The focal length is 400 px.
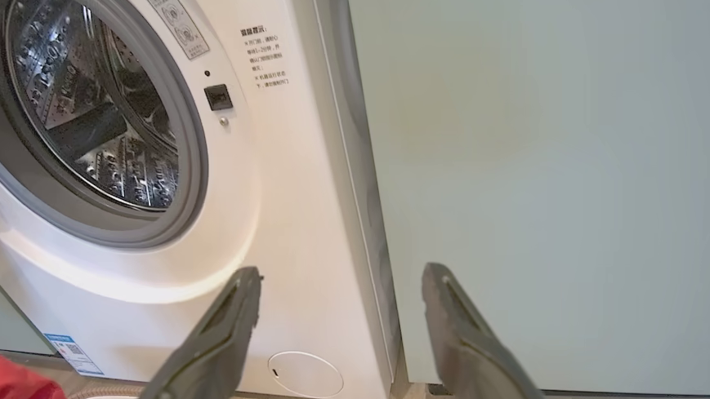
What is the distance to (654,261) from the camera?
0.367 meters

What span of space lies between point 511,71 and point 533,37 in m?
0.026

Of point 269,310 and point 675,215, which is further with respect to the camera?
point 269,310

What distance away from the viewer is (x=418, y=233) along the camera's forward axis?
0.392 metres

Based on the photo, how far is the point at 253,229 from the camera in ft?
1.399

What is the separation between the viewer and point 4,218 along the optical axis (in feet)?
1.712

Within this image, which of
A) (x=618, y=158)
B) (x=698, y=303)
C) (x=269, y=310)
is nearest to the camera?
(x=618, y=158)

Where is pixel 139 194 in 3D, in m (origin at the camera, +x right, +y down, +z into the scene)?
(-0.294, -0.005, 0.529)

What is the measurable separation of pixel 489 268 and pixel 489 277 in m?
0.012

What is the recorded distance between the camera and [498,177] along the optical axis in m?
0.349

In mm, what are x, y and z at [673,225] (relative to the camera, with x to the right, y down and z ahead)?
(273, 23, 346)

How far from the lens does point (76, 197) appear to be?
525 millimetres

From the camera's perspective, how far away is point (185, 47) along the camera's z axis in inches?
13.61

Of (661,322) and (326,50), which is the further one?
(661,322)

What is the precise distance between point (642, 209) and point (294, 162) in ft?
0.995

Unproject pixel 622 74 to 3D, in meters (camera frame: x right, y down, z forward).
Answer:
(0.192, -0.089, 0.293)

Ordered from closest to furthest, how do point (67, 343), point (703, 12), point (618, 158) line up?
1. point (703, 12)
2. point (618, 158)
3. point (67, 343)

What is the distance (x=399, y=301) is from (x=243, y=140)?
0.241 meters

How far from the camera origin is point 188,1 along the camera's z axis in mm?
323

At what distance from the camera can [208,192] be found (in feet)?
1.414

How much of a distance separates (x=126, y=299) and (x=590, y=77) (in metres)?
0.594

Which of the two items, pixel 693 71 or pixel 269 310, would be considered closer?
pixel 693 71

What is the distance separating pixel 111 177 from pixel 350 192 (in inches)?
14.71
